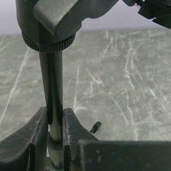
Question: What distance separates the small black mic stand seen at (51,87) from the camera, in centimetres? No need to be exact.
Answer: 11

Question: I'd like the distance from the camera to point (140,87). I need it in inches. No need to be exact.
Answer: 16

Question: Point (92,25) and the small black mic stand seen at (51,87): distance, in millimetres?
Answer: 400

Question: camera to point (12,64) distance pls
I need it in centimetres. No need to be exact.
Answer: 42

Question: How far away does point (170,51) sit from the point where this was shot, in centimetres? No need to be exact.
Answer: 47

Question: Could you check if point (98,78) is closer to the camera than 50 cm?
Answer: yes

